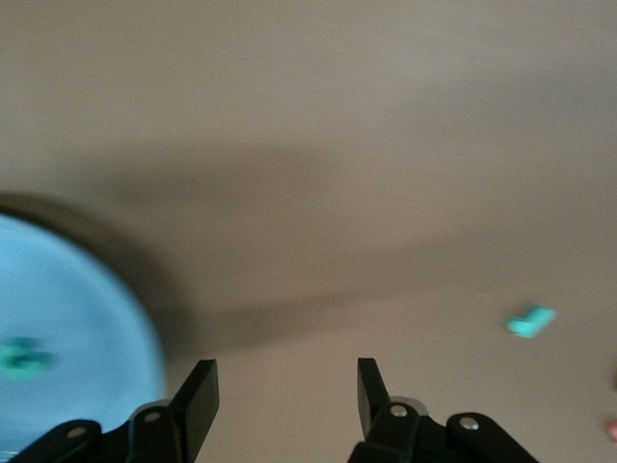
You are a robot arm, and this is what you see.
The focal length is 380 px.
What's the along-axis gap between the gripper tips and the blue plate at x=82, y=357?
6.5 cm
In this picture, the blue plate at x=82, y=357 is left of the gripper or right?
left
